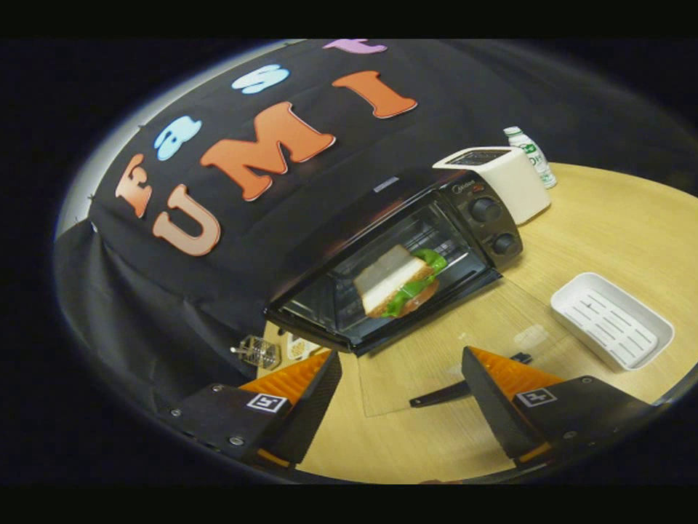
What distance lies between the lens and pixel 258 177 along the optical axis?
0.568 m

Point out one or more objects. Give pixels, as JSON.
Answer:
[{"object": "knobs", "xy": [503, 244]}, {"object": "white toaster", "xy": [502, 178]}, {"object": "white tray", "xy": [611, 328]}, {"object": "counter", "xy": [625, 219]}, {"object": "sandwich", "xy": [399, 280]}, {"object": "bottle", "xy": [531, 152]}]

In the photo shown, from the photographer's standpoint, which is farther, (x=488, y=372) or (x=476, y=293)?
(x=476, y=293)

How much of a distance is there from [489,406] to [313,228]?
2.307ft

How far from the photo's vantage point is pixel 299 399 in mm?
79

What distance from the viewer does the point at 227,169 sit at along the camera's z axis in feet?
1.706

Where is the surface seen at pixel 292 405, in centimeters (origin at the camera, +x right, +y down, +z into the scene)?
(-2.8, 6.8, 7.3)

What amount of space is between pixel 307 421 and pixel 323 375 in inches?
1.51

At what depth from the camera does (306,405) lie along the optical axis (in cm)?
7.8

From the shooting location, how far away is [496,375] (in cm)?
7.4

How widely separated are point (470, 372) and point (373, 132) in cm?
65.1

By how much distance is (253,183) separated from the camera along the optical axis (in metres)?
0.575

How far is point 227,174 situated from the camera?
0.530 metres

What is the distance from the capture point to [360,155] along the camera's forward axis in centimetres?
57.4

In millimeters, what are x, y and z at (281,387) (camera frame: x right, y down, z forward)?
(-39, 70, 89)

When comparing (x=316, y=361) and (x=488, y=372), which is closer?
(x=488, y=372)

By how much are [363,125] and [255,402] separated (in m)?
0.674

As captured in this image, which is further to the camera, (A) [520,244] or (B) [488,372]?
(A) [520,244]
